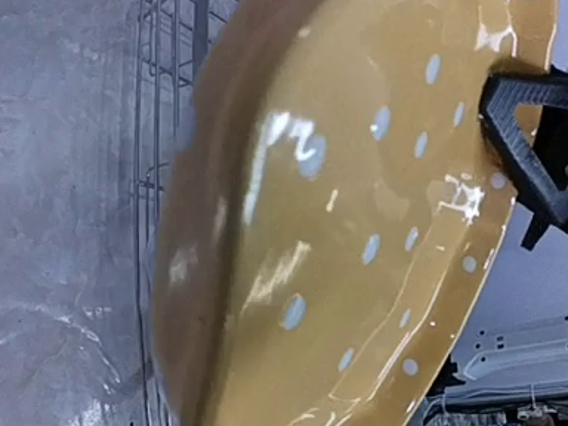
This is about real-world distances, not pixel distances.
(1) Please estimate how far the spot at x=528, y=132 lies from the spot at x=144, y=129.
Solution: 330 millimeters or so.
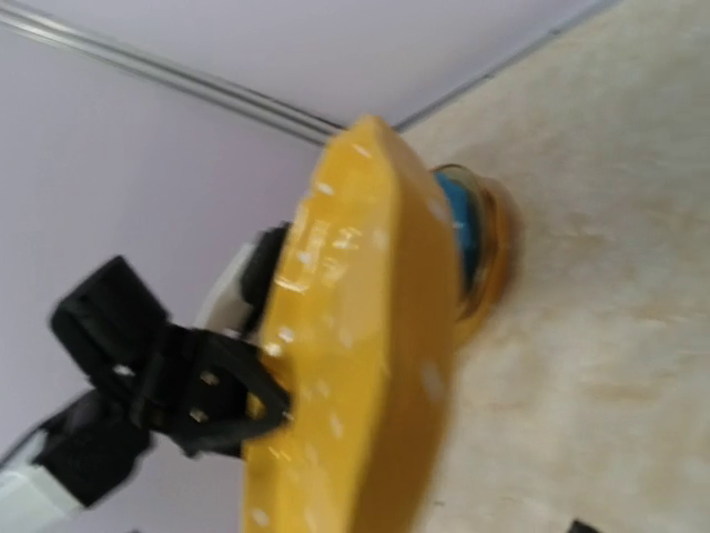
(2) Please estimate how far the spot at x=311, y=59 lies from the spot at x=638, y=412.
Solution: 574 millimeters or so.
